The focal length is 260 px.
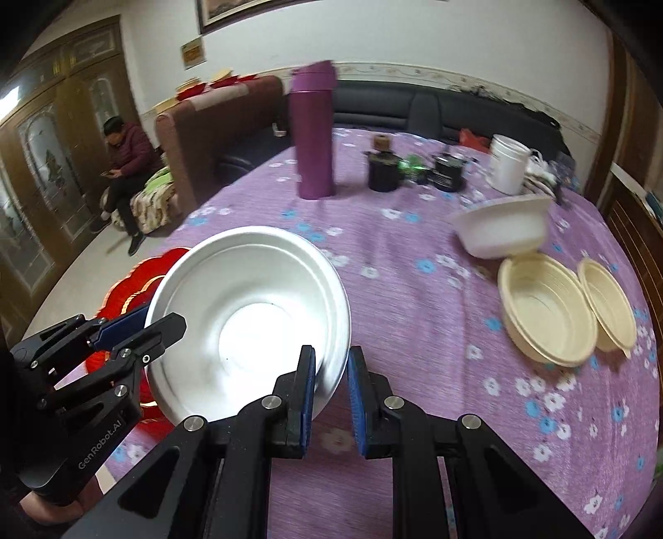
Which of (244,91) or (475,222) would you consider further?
(244,91)

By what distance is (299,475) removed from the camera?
0.512 ft

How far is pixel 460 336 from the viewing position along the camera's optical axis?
227 millimetres

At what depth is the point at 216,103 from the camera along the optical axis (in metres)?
1.046

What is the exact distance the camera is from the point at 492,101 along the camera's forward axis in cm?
94.8

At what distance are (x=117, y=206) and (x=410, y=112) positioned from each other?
2.210 meters

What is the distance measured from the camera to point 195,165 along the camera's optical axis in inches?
45.28

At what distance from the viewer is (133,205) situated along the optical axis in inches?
59.52

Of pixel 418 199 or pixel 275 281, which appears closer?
pixel 275 281

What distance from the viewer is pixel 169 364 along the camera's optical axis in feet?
0.446

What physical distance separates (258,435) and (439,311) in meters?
0.231

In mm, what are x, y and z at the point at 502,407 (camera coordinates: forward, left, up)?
(175, -162, -112)

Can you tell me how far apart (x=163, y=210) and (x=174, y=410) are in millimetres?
1702

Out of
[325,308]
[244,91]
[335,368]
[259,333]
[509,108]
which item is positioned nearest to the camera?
[335,368]

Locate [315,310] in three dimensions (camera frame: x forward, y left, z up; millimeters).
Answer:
(157, 8, -15)

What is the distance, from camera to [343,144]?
0.567m

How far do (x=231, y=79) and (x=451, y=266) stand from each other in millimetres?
1646
